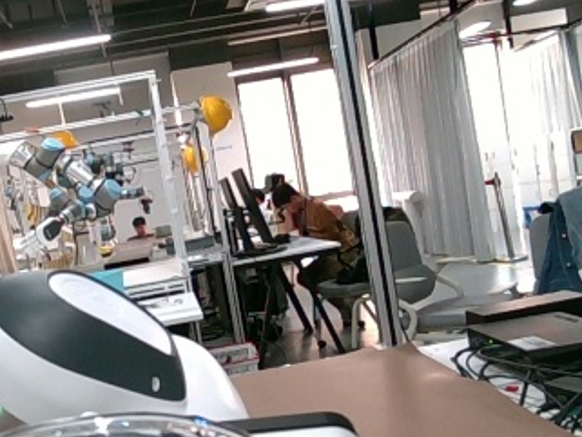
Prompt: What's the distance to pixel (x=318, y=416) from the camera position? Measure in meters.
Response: 0.237 meters

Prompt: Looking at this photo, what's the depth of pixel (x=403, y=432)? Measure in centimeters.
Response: 99.8 centimeters

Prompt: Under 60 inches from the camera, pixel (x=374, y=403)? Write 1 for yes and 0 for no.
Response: 1

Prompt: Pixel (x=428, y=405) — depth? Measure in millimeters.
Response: 1098 millimeters

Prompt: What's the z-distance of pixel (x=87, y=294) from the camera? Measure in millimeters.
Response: 318 millimeters

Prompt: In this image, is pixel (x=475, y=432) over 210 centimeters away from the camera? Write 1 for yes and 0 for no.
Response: 0

